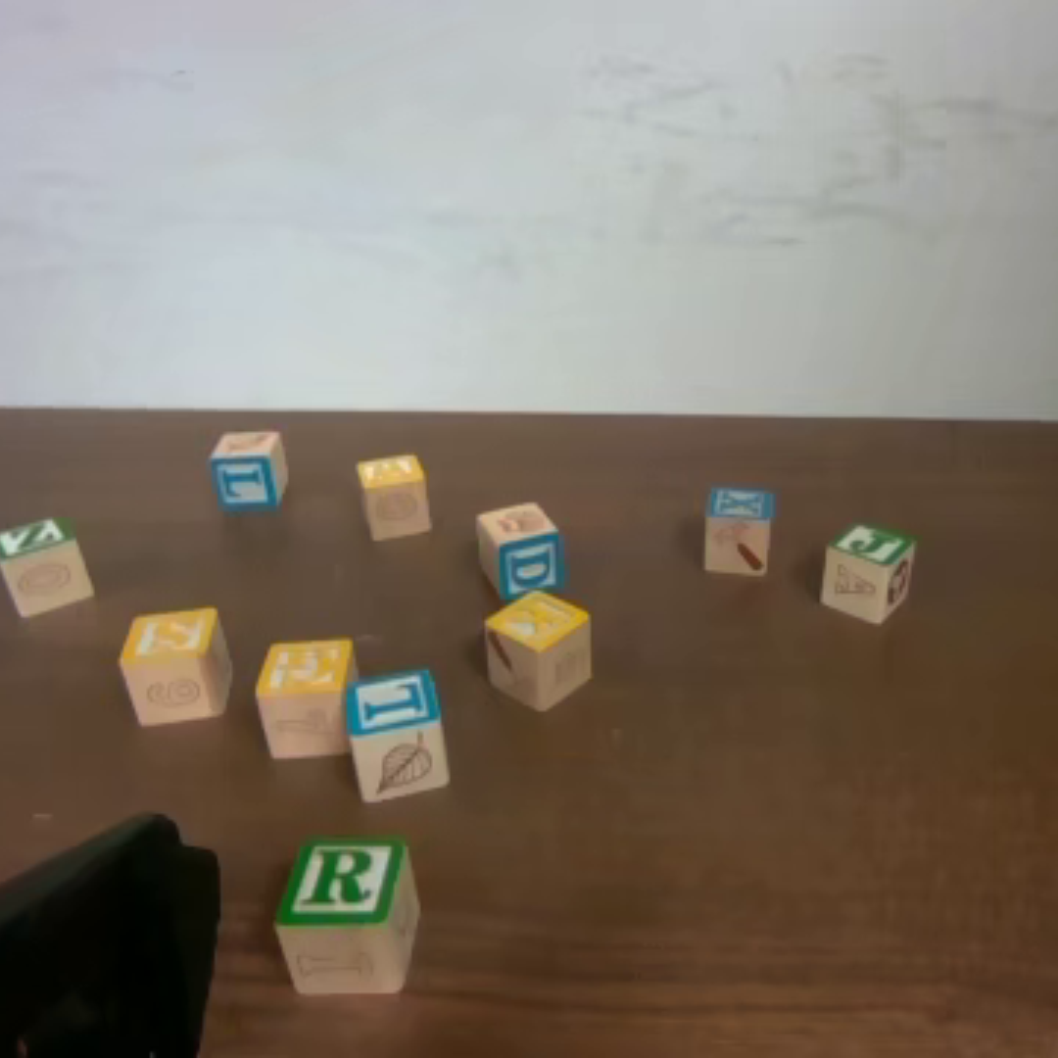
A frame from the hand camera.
Q1. width of the plain-faced cube at (877, 553), in cm?
A1. approx. 3.8 cm

Q2. Before I do anything, I need to know how wide the picture cube at (536, 633) is. (in cm)
A2. approx. 4.0 cm

Q3. In terms of distance to the camera, which is greater: the picture cube at (536, 633) or the plain-faced cube at (877, 553)?
A3. the plain-faced cube

Q4. Length of the straight line joining the plain-faced cube at (877, 553) and the picture cube at (536, 633), in cm?
A4. approx. 15.6 cm

